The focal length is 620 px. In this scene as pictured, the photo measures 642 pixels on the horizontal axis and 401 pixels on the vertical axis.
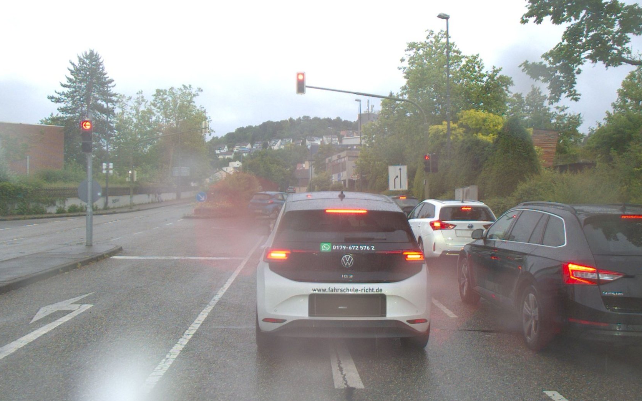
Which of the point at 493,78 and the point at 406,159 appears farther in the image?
the point at 493,78

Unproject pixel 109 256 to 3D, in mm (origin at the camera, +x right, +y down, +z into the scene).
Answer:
(-4993, 1265, 14608)

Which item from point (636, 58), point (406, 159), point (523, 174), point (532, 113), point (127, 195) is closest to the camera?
point (636, 58)

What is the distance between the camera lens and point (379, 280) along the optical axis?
19.3ft

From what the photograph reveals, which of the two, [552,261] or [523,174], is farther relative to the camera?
[523,174]

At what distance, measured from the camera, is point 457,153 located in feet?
103

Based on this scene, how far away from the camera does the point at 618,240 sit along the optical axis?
563 cm

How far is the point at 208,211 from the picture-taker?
117 feet

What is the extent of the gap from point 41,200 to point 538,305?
1664 inches

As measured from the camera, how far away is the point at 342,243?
19.1 ft

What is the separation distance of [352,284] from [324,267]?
0.31m

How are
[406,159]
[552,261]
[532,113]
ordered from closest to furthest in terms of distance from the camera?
[552,261] → [406,159] → [532,113]

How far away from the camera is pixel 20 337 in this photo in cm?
666

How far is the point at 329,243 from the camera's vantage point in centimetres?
585

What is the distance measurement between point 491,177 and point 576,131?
58694 millimetres

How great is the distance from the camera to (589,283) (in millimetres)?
5635

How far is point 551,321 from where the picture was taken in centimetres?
614

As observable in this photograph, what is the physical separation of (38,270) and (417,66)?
46.4m

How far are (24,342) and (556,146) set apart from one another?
6254 cm

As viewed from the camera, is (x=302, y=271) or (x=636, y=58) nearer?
(x=302, y=271)

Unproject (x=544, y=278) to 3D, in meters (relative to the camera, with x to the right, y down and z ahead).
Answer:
(2.17, 0.72, 6.06)

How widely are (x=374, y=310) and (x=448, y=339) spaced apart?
811mm

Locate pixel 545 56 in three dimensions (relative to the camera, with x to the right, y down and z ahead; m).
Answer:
(5.80, -3.55, 16.03)
